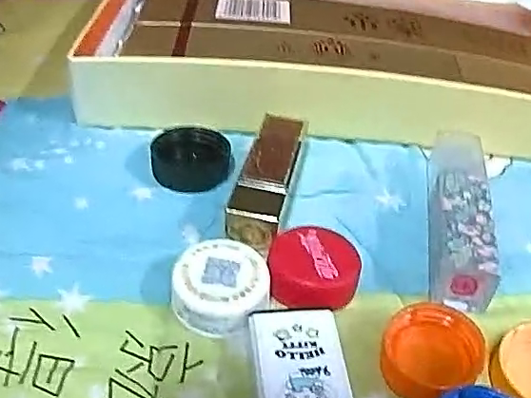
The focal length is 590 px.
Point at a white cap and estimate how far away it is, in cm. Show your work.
Location: (218, 287)
Endpoints: (170, 286), (269, 288)
Apparent size = √((269 − 170)² + (288 − 286)²) = 99 px
Actual size ≈ 2.9 cm
Distance from the camera = focal length × actual size / apparent size = 590 × 2.9 / 99 = 17.3 cm
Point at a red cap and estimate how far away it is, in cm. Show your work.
Location: (313, 265)
Endpoints: (268, 267), (361, 269)
Apparent size = √((361 − 268)² + (269 − 267)²) = 93 px
Actual size ≈ 2.9 cm
Distance from the camera = focal length × actual size / apparent size = 590 × 2.9 / 93 = 18.4 cm
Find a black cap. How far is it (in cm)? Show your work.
Location: (190, 159)
Endpoints: (149, 160), (234, 160)
Apparent size = 234 − 149 = 85 px
Actual size ≈ 3.1 cm
Distance from the camera = focal length × actual size / apparent size = 590 × 3.1 / 85 = 21.5 cm
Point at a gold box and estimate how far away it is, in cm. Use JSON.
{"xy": [265, 183], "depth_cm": 19.6}
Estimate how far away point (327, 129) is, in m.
0.240
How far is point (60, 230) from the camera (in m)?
0.190
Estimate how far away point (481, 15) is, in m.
0.366
